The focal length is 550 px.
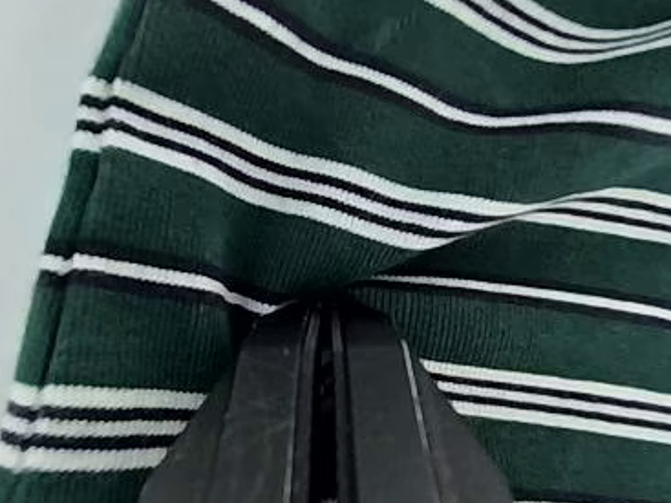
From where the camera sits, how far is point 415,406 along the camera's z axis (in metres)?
0.066

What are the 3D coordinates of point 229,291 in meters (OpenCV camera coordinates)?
(-0.016, 0.006, 0.085)

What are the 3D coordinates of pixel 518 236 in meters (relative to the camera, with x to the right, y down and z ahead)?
(0.033, -0.003, 0.099)

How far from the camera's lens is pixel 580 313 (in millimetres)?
100

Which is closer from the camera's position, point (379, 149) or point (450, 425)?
point (450, 425)

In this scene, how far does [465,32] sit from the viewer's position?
0.096 m

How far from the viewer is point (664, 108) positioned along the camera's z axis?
0.107 meters

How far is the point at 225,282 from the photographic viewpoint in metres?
0.085

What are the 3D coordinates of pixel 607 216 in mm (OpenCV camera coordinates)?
(50, -6, 103)

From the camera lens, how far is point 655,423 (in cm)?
10.0

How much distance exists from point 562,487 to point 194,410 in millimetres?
65

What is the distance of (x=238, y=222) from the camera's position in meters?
0.086

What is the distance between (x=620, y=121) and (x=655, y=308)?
35 millimetres

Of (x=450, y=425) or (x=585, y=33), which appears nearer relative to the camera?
(x=450, y=425)

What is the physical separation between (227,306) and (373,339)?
0.080ft

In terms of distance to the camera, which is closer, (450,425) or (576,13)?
(450,425)

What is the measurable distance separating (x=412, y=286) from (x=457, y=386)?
1.9 cm

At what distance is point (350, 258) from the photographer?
9.2cm

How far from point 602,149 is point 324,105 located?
0.051m

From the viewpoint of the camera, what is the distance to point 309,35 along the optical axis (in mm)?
88

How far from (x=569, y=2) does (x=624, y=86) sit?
1.8cm
